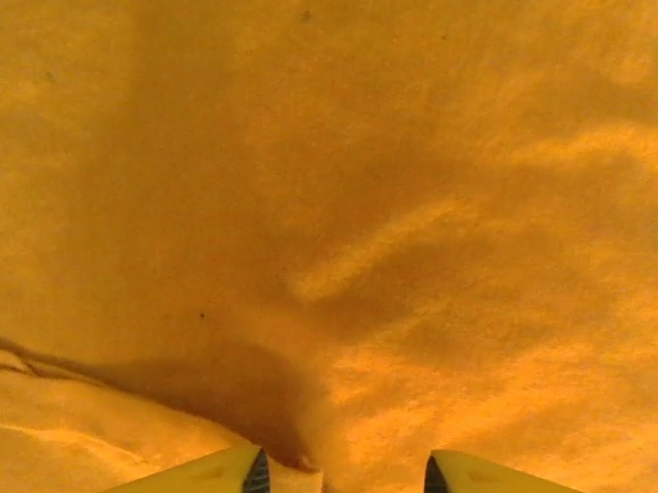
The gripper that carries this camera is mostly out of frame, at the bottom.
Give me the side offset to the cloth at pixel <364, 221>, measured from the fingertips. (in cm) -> With respect to the gripper tips, the lateral displacement of the cloth at pixel <364, 221> is 0.4 centimeters to the right.
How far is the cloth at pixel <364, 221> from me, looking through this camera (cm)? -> Along the camera's viewing axis, the cloth at pixel <364, 221> is 10.6 centimeters out.
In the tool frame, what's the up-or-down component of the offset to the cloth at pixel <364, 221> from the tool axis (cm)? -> In the gripper frame, the vertical correction needed to align with the cloth at pixel <364, 221> is 3.8 centimeters up.
